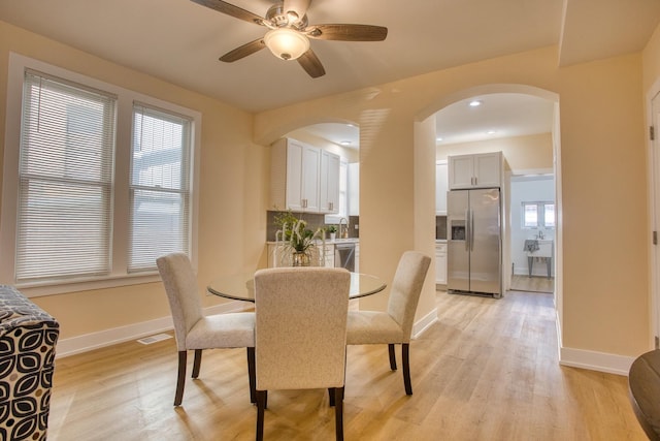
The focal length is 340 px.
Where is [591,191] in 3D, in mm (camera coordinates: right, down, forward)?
(2091, -231, 2684)

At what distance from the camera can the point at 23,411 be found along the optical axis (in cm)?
116

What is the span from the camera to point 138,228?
3438 millimetres

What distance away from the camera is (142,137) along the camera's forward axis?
3.46 meters

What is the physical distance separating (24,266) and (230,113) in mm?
2683

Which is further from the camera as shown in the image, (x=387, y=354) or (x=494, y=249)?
(x=494, y=249)

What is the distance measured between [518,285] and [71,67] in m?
7.57

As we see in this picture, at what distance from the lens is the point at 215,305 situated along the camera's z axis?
4.17 m

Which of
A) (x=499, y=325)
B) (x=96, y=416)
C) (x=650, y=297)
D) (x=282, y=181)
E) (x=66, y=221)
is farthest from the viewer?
(x=282, y=181)

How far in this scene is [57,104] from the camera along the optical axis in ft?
9.43

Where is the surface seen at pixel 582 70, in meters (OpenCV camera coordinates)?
(2.05, -1.22, 2.73)

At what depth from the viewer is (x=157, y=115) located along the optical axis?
11.8ft

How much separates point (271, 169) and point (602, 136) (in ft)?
12.3

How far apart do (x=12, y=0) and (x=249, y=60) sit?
65.1 inches

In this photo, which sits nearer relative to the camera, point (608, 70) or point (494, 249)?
point (608, 70)

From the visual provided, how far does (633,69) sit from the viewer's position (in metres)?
2.58

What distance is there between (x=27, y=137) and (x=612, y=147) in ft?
15.2

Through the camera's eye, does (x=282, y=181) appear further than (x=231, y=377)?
Yes

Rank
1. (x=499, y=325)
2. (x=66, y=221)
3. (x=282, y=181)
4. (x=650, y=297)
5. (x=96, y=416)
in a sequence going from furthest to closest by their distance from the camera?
(x=282, y=181) > (x=499, y=325) > (x=66, y=221) > (x=650, y=297) > (x=96, y=416)

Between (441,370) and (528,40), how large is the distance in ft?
8.98

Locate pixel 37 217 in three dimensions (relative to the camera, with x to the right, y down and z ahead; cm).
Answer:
(-241, -3, 277)

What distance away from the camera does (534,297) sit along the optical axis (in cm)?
545

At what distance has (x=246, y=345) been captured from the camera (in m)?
2.09
